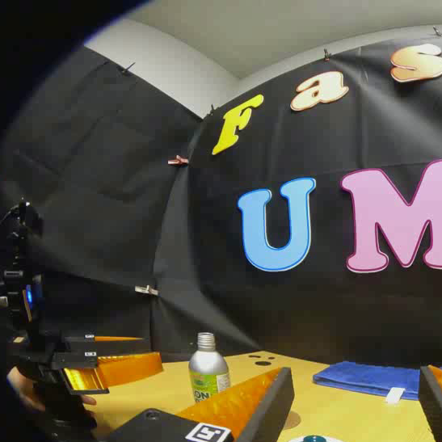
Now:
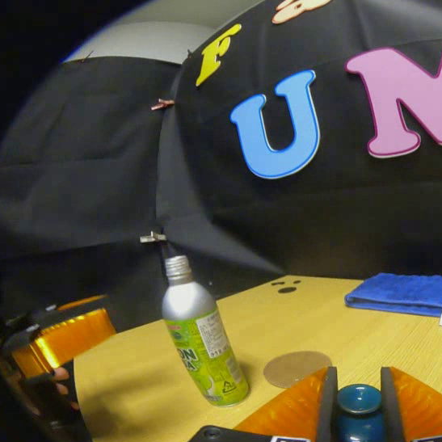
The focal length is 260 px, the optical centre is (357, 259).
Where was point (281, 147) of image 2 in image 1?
[277, 245]
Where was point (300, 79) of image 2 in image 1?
[303, 185]
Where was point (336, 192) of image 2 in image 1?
[316, 292]
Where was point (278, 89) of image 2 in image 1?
[283, 189]
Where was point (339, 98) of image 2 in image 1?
[331, 210]
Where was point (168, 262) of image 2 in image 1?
[202, 340]
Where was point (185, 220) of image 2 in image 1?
[178, 282]
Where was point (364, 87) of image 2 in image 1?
[352, 206]
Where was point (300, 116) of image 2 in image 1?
[297, 221]
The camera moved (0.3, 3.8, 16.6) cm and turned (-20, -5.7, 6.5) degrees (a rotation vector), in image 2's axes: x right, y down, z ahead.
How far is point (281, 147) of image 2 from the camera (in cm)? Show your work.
In image 1: (277, 245)
Lens distortion: too large to triangulate
Depth: about 67.7 cm
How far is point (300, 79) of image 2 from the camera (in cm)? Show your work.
In image 1: (303, 185)
Lens distortion: too large to triangulate
Depth: about 56.6 cm
